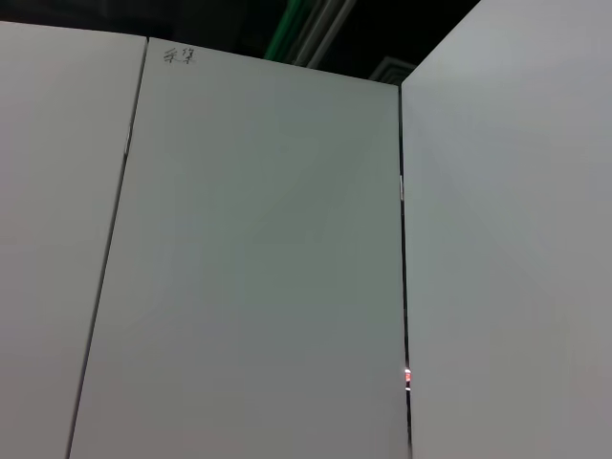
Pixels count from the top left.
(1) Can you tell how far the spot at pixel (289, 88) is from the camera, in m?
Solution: 0.852 m
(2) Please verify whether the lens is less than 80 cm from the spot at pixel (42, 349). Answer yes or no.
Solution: yes
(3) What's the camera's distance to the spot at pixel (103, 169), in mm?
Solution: 735 mm
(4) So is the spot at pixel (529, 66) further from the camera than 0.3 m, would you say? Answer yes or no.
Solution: yes
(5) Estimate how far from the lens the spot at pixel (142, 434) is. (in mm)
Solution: 631 mm
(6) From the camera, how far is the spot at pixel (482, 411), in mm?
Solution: 614 mm
